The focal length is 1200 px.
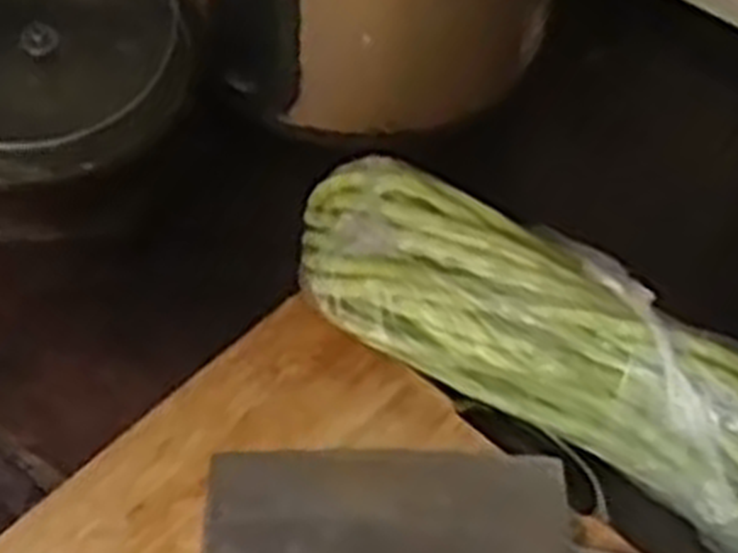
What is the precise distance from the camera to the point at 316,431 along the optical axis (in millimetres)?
647

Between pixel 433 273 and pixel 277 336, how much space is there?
0.100m

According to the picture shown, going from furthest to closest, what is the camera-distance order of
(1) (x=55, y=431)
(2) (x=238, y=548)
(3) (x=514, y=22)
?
(3) (x=514, y=22), (1) (x=55, y=431), (2) (x=238, y=548)

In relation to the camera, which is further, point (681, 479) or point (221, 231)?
point (221, 231)

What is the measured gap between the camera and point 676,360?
0.608 m

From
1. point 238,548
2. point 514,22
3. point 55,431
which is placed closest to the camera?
point 238,548

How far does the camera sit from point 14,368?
681 millimetres

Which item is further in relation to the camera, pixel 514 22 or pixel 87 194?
pixel 514 22

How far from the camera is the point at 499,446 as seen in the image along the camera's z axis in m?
0.650

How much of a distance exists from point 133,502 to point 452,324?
18.9 centimetres

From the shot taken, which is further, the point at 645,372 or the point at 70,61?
the point at 70,61

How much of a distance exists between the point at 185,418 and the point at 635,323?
0.801 ft

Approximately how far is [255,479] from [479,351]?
0.135m

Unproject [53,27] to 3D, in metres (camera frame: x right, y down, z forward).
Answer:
(-0.186, -0.146, 0.715)

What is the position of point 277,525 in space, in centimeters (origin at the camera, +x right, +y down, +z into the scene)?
(-4.7, 12.7, 60.6)

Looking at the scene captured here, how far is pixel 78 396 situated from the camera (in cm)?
67.6

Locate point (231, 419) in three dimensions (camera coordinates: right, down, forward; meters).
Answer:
(-0.074, 0.078, 0.646)

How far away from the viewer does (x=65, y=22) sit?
72.0 cm

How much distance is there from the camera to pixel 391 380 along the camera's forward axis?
66.0cm

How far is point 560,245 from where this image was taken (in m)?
0.656

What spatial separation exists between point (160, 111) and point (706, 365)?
0.329 metres

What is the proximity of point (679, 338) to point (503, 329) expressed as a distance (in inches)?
3.52

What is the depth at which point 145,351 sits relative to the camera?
756 mm
